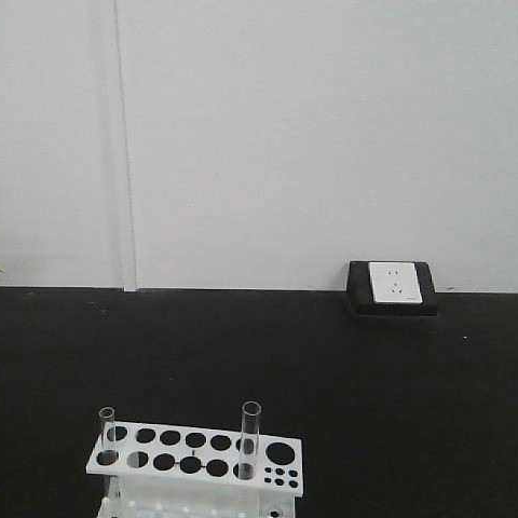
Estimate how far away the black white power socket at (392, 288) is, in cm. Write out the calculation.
True size ≈ 10.8 cm
Edge pixels: (392, 261), (392, 316)
Size in the image = 316 − 261 = 55 px
Focal length ≈ 530 px
Depth = focal length × true size ÷ size in the image = 530 × 10.8 ÷ 55 = 104.1 cm
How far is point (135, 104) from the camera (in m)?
0.922
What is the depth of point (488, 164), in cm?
95.2
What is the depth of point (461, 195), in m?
0.984
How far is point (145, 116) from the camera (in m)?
0.934
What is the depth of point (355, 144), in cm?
94.2
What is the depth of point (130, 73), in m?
0.903
